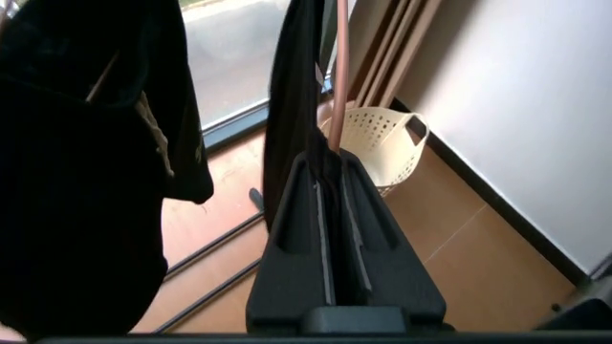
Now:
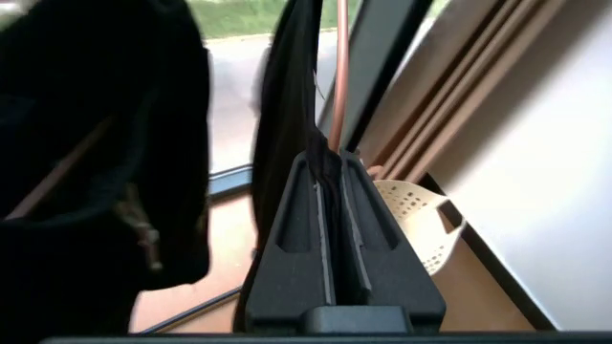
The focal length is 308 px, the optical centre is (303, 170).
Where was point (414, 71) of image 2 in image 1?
[367, 0]
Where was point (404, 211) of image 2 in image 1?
[379, 135]
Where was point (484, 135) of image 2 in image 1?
[441, 53]
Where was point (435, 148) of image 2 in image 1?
[398, 72]
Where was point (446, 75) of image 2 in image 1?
out of view
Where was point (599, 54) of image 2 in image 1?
out of view
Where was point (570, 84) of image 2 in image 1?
out of view
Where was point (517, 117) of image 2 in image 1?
[467, 31]
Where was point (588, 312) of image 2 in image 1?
[540, 195]
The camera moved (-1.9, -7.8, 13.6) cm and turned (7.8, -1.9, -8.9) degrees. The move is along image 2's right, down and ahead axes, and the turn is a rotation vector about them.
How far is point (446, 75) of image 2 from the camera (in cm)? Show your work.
Match in image 1: out of view, so can't triangulate
Depth by eye ~ 93.2 cm
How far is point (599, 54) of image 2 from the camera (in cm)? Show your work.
Match in image 1: out of view, so can't triangulate
Depth by eye ~ 82.9 cm
